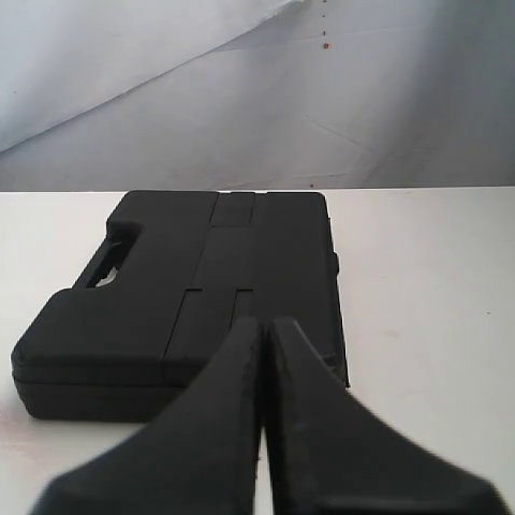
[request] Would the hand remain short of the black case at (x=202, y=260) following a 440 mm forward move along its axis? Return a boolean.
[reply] False
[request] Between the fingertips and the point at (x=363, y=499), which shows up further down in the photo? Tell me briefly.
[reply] The point at (x=363, y=499) is further down in the photo.
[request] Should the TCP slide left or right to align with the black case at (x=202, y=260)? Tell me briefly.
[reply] Hmm, left.
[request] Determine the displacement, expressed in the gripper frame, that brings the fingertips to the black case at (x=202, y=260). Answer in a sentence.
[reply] The gripper should go 44 mm to the left, 97 mm down and 300 mm forward.
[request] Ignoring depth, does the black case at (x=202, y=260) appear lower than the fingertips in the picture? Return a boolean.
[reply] False.
